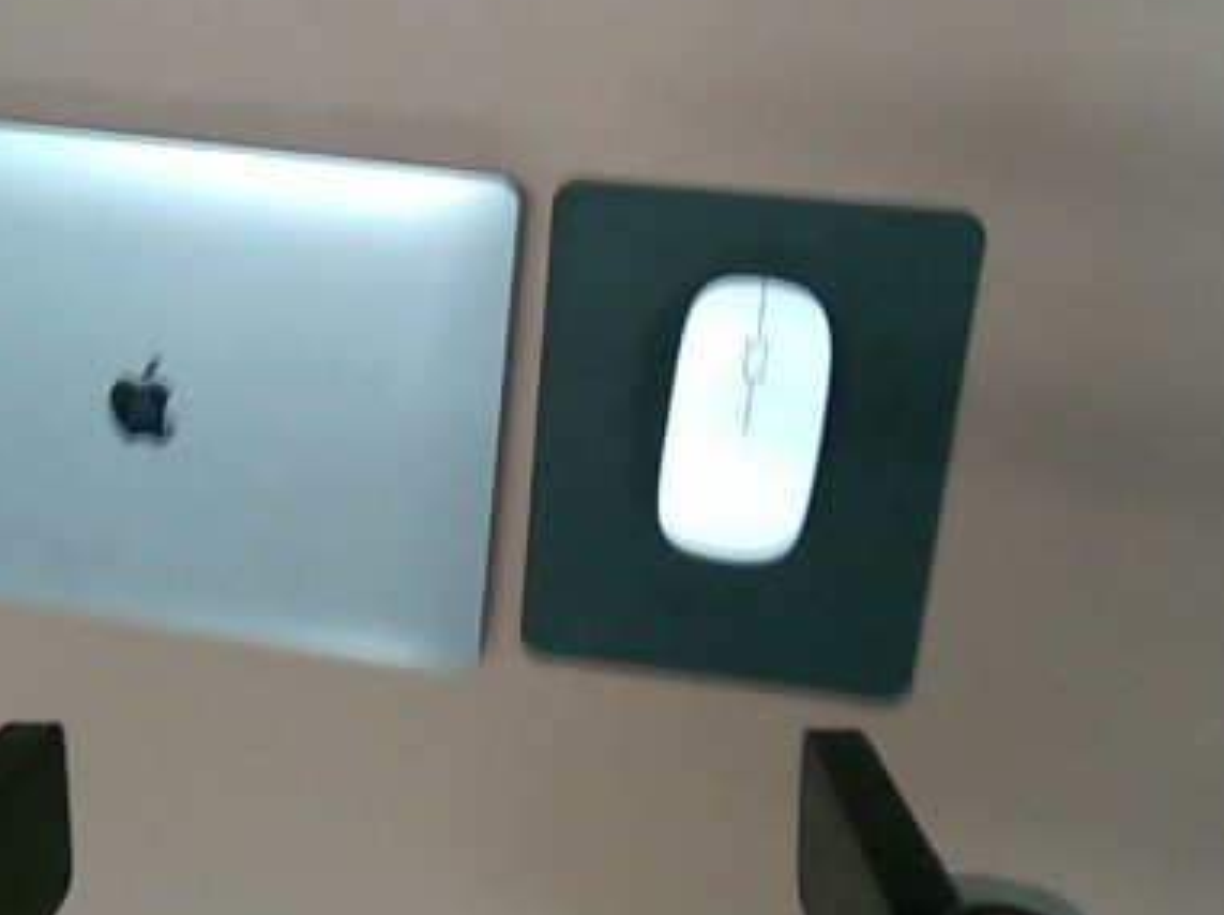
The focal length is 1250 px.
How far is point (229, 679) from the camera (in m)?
0.556
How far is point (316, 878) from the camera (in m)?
0.575
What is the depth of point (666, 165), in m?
0.476
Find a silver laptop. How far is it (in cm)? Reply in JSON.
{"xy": [155, 380], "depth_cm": 51.7}
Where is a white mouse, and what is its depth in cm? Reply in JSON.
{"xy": [746, 412], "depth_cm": 48.1}
